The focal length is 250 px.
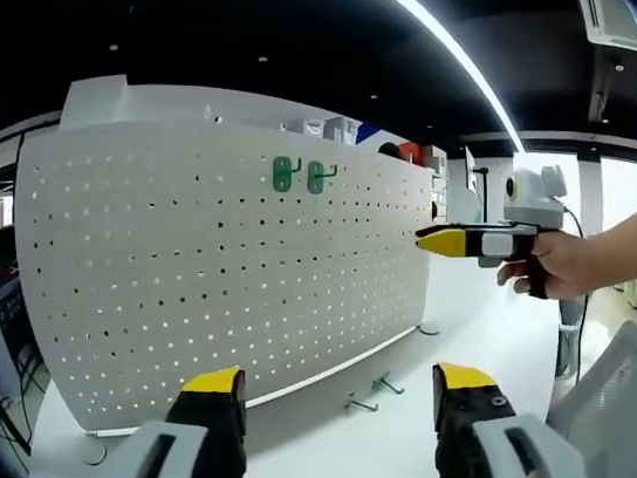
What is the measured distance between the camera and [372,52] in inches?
83.17

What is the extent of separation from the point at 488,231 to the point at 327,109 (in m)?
3.599

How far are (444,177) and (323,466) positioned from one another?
5156mm

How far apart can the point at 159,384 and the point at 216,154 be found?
0.280m

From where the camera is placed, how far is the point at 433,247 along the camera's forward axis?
215 millimetres

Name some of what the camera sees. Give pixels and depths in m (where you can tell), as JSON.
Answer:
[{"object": "white table", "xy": [346, 472]}, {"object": "pegboard", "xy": [193, 285], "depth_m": 0.246}]

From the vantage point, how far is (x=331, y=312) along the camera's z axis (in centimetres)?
36.9

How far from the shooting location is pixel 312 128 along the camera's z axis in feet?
8.549

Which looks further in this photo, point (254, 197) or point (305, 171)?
point (305, 171)

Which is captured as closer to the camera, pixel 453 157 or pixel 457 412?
pixel 457 412

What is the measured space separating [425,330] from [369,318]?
196 mm

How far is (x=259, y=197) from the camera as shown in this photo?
28.4 centimetres

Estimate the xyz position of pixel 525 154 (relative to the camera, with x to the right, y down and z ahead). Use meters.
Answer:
(4.495, -2.000, 3.819)

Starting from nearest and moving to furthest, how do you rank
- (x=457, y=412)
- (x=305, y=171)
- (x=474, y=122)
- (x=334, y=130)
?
(x=457, y=412), (x=305, y=171), (x=334, y=130), (x=474, y=122)

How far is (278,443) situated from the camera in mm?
224

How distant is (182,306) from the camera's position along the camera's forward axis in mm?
238

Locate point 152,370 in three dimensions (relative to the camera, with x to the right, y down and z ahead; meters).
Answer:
(-0.200, 0.149, 0.213)

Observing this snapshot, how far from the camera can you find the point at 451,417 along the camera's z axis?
0.189 feet
